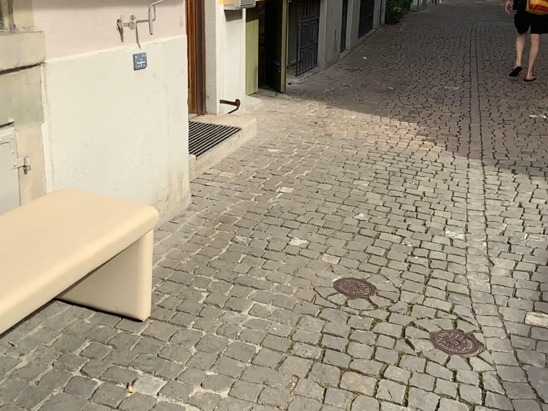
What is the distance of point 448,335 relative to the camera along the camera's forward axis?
288 centimetres

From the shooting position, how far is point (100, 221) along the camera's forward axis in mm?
2476

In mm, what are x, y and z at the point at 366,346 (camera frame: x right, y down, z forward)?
(356, 543, 2755)

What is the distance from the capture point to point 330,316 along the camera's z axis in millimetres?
2953

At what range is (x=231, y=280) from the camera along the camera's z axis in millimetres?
3197

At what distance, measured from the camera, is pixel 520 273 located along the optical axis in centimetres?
348

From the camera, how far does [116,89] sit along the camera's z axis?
319cm

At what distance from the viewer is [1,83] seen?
2485 millimetres

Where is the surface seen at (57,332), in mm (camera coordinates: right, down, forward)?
(-826, 487, 2664)

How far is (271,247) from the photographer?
358cm

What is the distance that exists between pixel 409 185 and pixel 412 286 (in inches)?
60.9

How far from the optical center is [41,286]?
6.66 ft

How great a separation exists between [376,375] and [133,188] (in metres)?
1.57

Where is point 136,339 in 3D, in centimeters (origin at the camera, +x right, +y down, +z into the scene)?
(-52, 51, 266)
